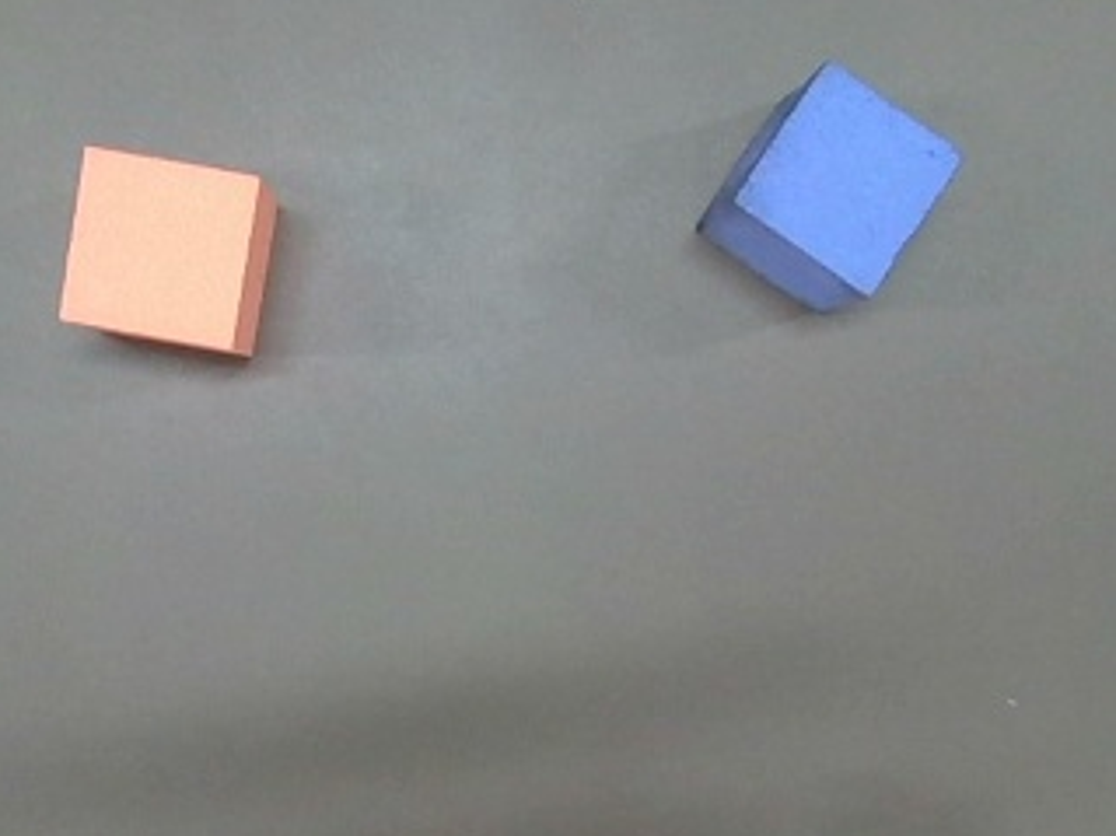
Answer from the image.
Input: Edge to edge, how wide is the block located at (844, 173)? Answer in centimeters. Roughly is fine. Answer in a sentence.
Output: To grasp the block located at (844, 173), the gripper must open about 6 cm.
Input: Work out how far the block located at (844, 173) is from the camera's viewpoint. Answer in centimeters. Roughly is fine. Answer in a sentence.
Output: Looking through the camera, the block located at (844, 173) is about 46 cm away.
